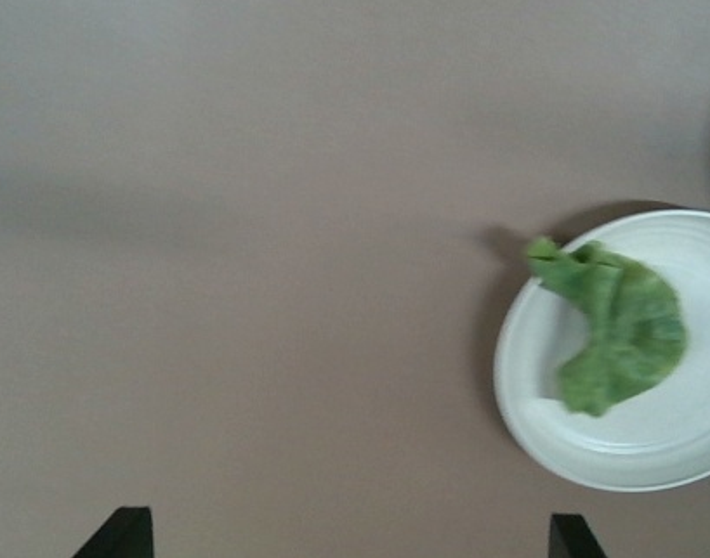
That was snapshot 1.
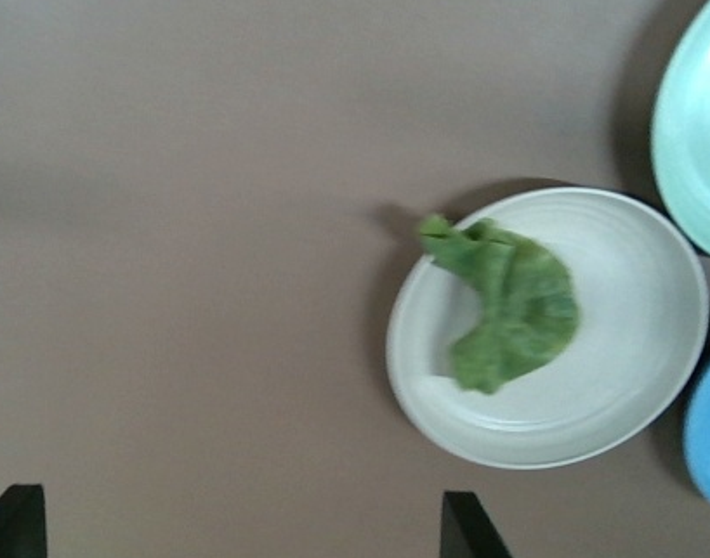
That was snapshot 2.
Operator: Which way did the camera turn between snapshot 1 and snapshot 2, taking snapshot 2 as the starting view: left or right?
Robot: left
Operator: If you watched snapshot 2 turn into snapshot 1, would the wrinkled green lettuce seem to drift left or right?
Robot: right
